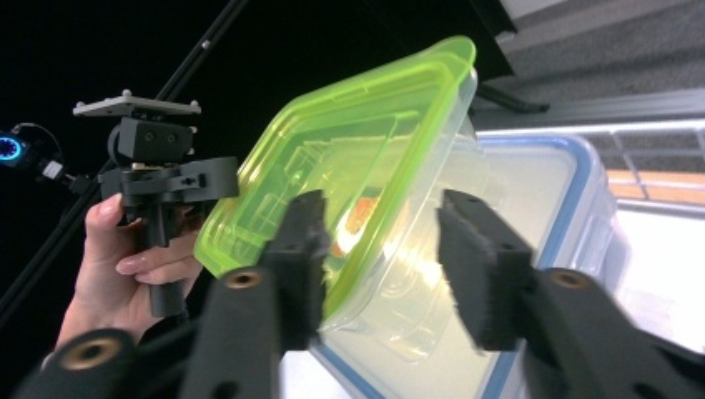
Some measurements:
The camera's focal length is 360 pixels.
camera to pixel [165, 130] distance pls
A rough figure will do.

30 centimetres

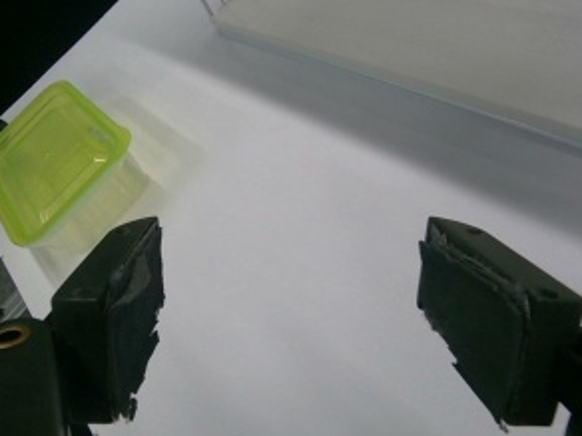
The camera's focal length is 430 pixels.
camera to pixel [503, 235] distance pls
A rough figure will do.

23 centimetres

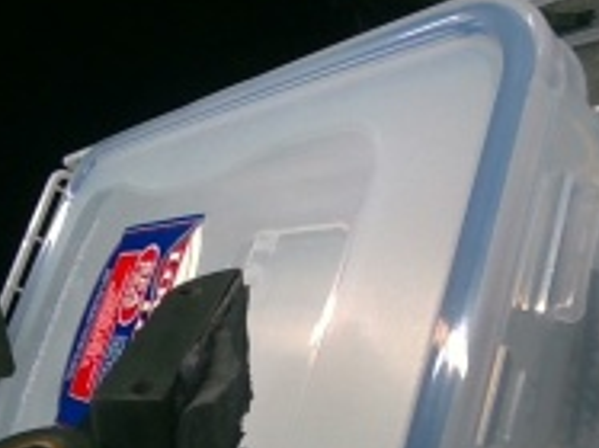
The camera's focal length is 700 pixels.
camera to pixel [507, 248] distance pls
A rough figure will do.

9 centimetres

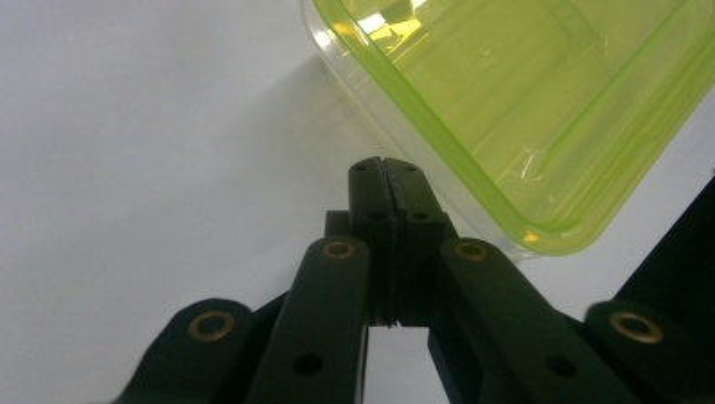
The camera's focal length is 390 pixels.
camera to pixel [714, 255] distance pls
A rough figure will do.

19 centimetres

